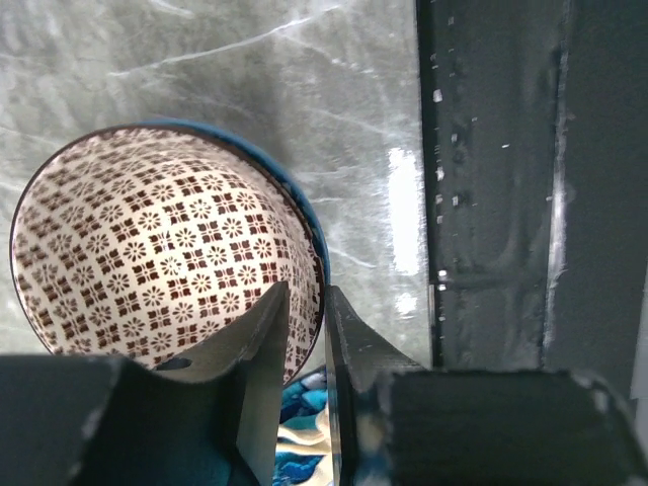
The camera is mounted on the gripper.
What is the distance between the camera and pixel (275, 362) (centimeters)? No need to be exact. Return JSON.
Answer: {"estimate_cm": 10}
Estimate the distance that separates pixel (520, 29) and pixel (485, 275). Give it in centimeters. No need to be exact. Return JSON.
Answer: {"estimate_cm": 13}
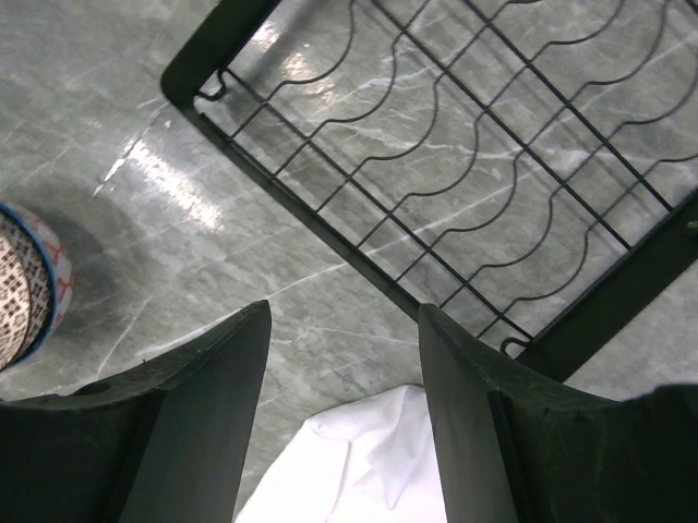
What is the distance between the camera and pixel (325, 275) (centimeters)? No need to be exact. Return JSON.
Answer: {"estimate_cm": 32}
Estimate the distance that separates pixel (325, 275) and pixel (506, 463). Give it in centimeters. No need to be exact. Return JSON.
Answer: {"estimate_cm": 26}
